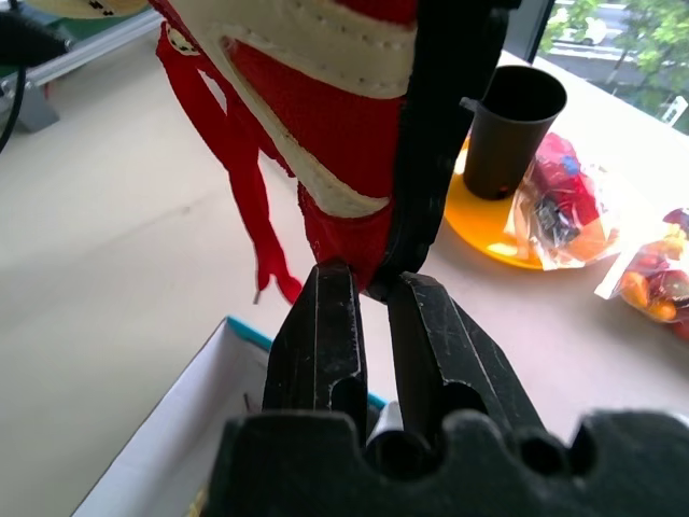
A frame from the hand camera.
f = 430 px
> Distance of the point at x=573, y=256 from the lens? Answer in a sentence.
The distance from the camera to the point at x=573, y=256 comes out to 0.389 meters.
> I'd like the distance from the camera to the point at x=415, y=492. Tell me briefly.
The point at x=415, y=492 sits 0.049 meters from the camera.
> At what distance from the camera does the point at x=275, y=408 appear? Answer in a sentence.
From the lens, the point at x=275, y=408 is about 0.064 meters away.
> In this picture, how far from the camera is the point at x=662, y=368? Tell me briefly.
The point at x=662, y=368 sits 0.349 meters from the camera.
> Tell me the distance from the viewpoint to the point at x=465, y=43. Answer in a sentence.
From where the picture was taken, the point at x=465, y=43 is about 0.069 meters away.
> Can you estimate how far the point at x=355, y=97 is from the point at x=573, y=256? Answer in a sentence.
The point at x=573, y=256 and the point at x=355, y=97 are 0.379 meters apart.
